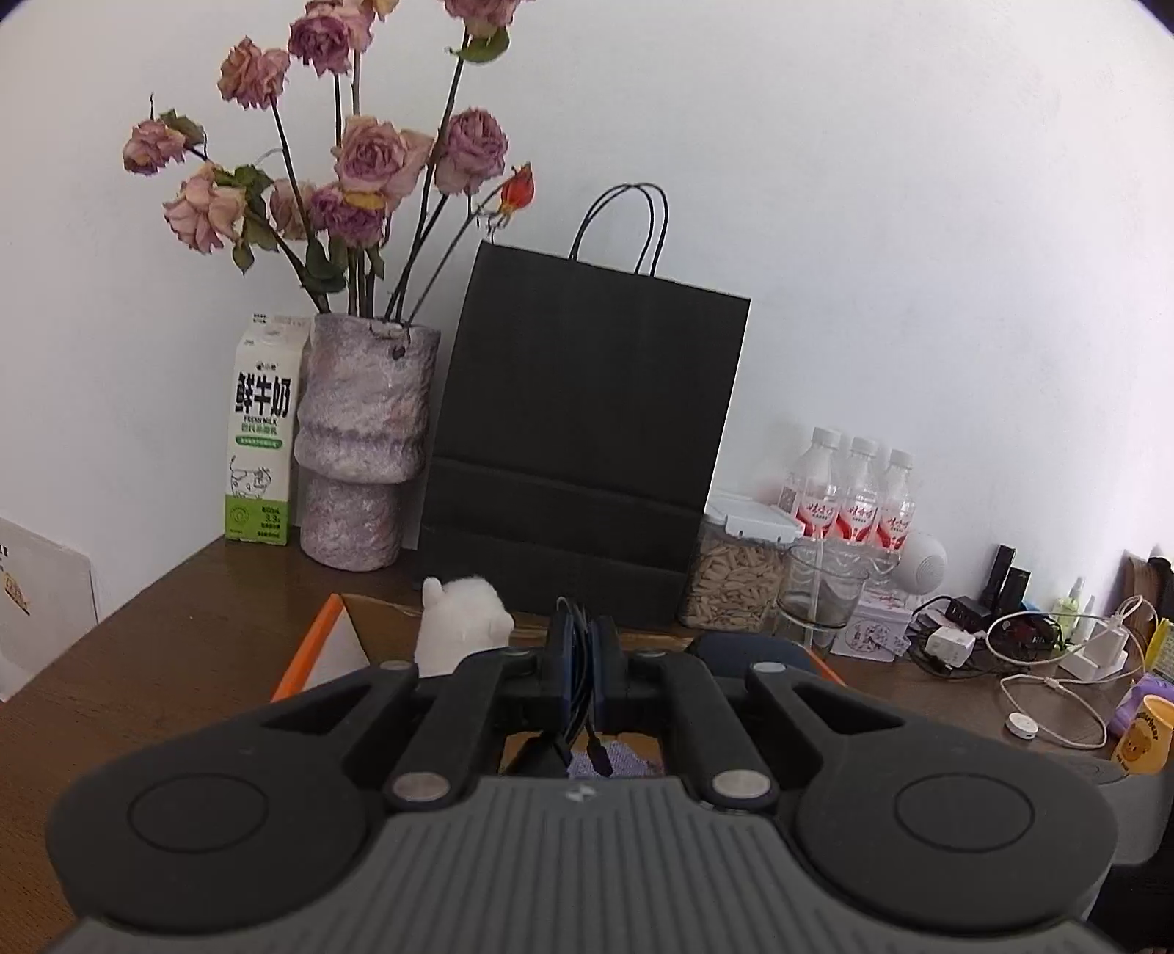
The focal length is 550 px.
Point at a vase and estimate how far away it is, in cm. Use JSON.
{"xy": [368, 379], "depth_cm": 44.3}
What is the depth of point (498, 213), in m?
0.337
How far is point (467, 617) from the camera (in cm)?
27.1
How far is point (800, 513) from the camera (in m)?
0.569
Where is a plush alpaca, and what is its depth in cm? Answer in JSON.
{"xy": [467, 617], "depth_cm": 27.0}
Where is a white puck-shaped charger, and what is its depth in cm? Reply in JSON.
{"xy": [1021, 723], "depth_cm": 38.7}
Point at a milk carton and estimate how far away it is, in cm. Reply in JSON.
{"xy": [266, 376], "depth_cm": 45.9}
